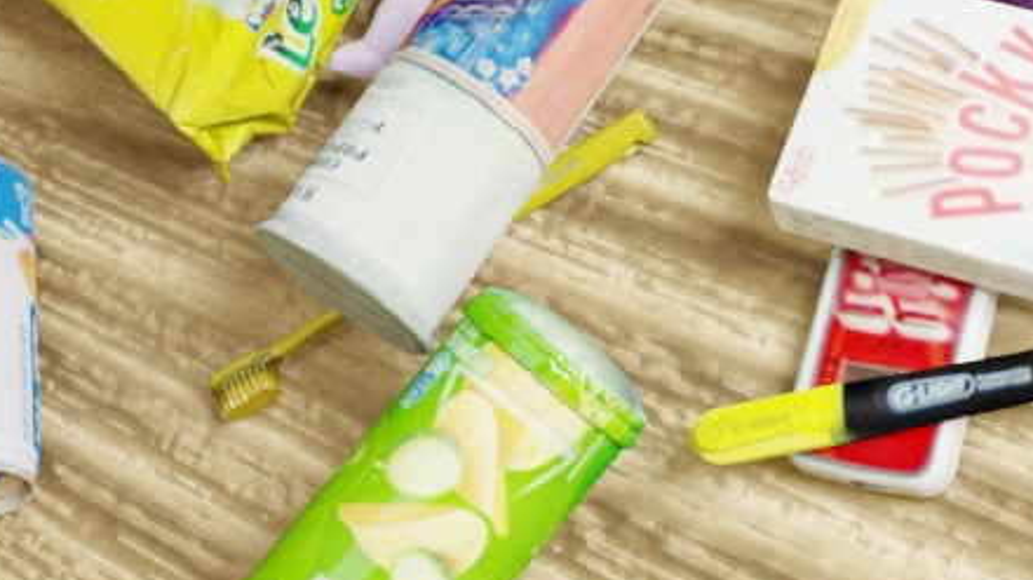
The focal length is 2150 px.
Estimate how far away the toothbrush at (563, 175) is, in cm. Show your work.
Opposite edges: (216, 407), (648, 119)
True span across the view ≈ 18.6 cm
Span in the image = √((648 - 216)² + (407 - 119)²) = 519 px
Depth = focal length × true span / span in the image = 2150 × 18.6 / 519 = 77.1 cm
